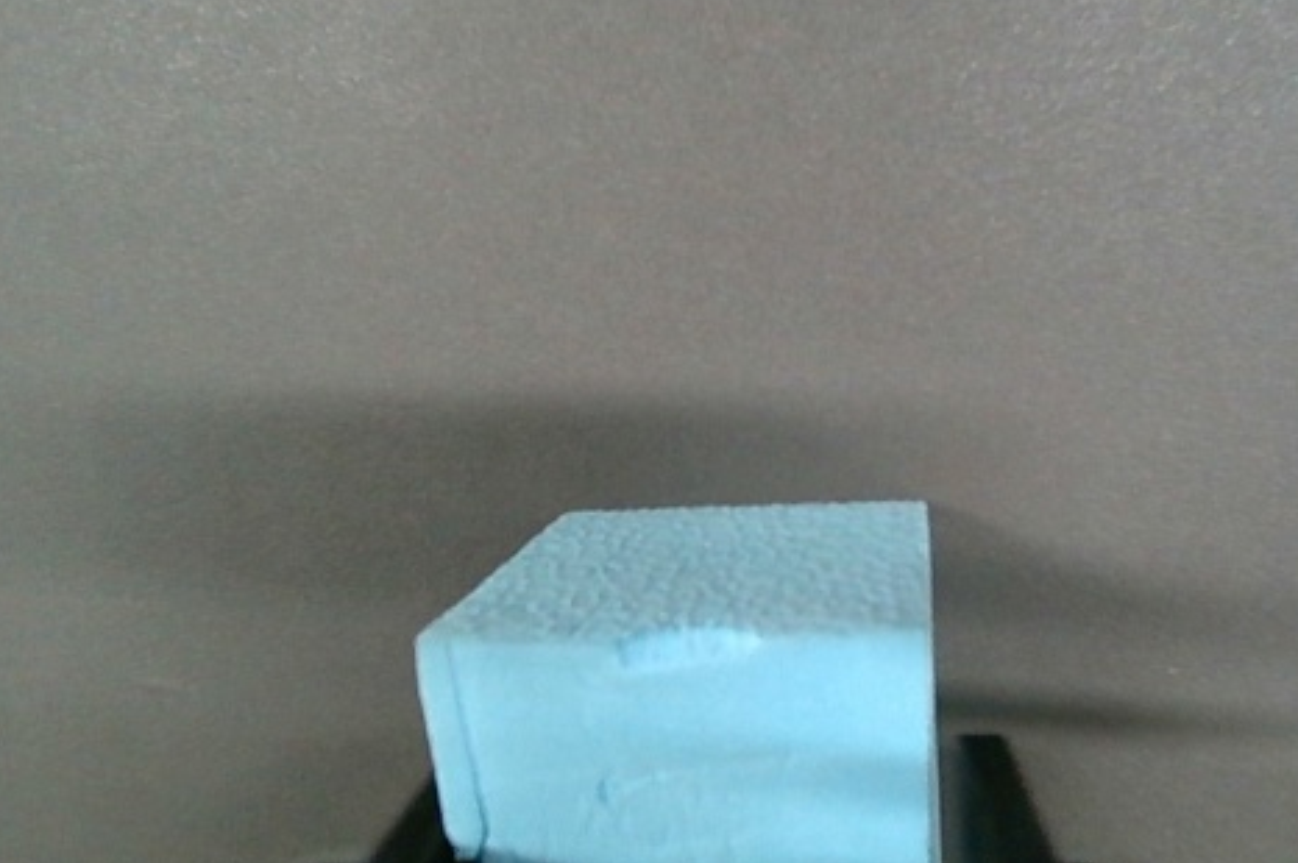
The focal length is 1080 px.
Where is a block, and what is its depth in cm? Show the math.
Position in the image: (675, 697)
Endpoints: (444, 803), (935, 789)
Size in the image = sqrt((935 - 444)^2 + (803 - 789)^2) = 491 px
Actual size: about 5.4 cm
Depth = focal length * actual size / size in the image = 1080 * 5.4 / 491 = 11.9 cm
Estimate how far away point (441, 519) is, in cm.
18.0
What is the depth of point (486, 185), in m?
0.17
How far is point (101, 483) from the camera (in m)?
0.18
